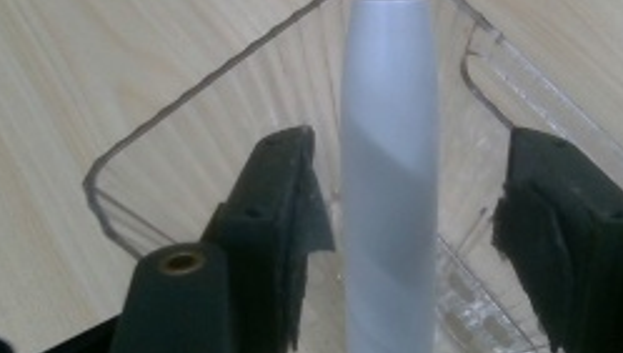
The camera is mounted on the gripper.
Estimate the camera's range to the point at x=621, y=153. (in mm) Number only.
223
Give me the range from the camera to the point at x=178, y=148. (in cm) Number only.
13.2
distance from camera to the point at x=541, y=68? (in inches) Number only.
9.6
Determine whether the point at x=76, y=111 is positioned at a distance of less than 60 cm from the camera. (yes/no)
yes
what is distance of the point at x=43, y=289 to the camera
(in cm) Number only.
22.0
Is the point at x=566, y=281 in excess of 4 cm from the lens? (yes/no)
yes
